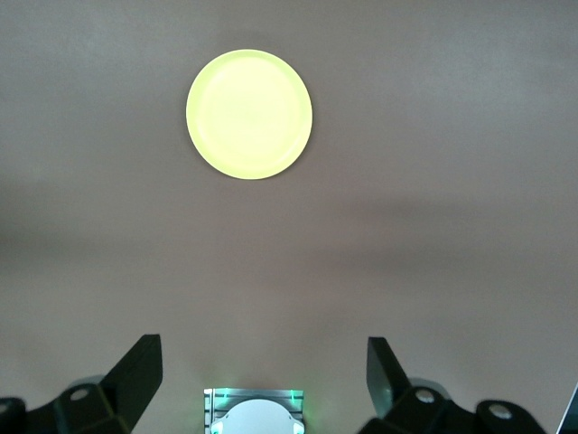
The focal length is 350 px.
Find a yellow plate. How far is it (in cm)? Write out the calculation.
Position in the image: (249, 113)
Opposite edges: (249, 50), (249, 178)
Span in the image = 178 - 50 = 128 px
Real span ~ 18.5 cm
Distance = focal length * real span / span in the image = 350 * 18.5 / 128 = 50.6 cm
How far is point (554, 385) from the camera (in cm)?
72.4
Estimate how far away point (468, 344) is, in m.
0.681
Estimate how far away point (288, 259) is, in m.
0.605
